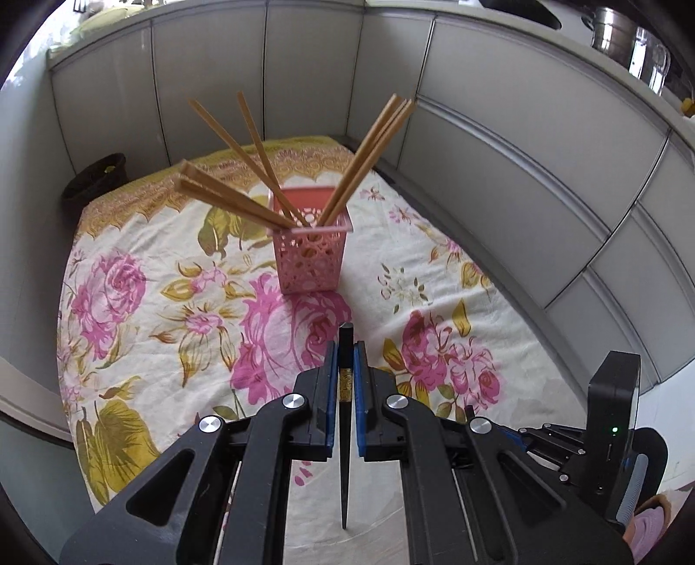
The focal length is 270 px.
**distance from camera to the pink holder located at [309, 256]?
(1) 57 cm
(2) 26 cm**
2

**Range to the point at [183, 124]?
(1) 11 cm
(2) 20 cm
(3) 70 cm
(4) 38 cm**
3

**Guess how far the point at [401, 170] is from the lens.
(1) 239 cm
(2) 95 cm
(3) 60 cm
(4) 151 cm**
2

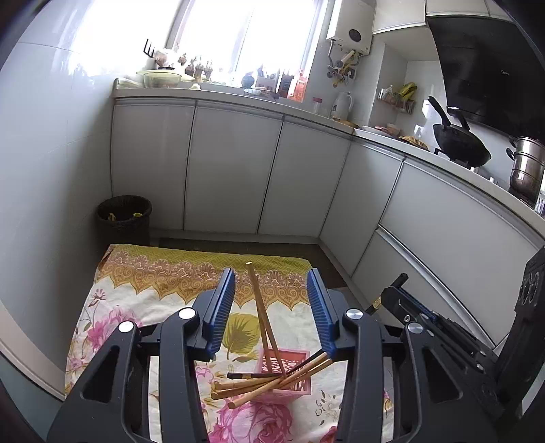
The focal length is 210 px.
**distance from camera to the pink basket located at [299, 387]?
(1) 12 cm
(2) 23 cm**
2

**Range to the gap showed wooden chopsticks located at [261, 306]?
(1) 13 cm
(2) 6 cm
(3) 27 cm**
3

**Guess how far the dark waste bin located at [124, 214] is from the lens.
(1) 79 cm
(2) 142 cm
(3) 256 cm
(4) 44 cm**
1

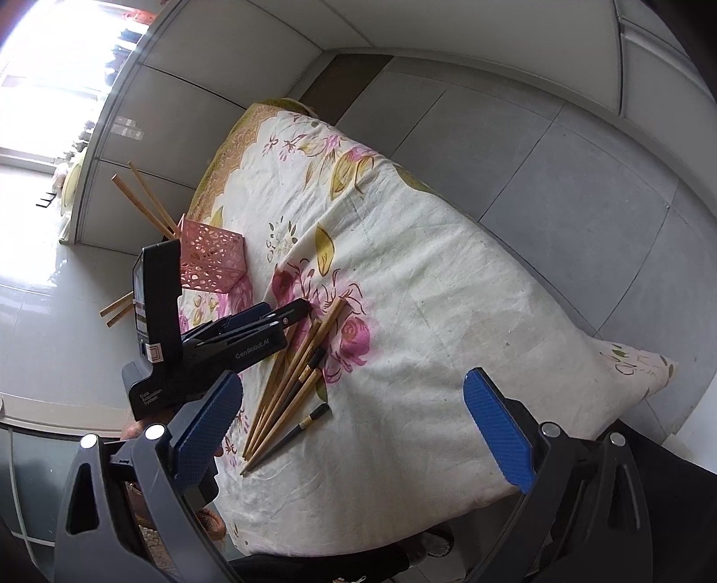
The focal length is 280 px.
**distance from camera to the floral cloth located at [426, 292]?
(1) 18 cm
(2) 11 cm**
1

**Range to the point at [573, 243]?
(1) 7 cm
(2) 3 cm
(3) 16 cm
(4) 35 cm**
4

**Guess how far the point at [382, 140] is from the lens.
(1) 37 cm
(2) 65 cm**
2

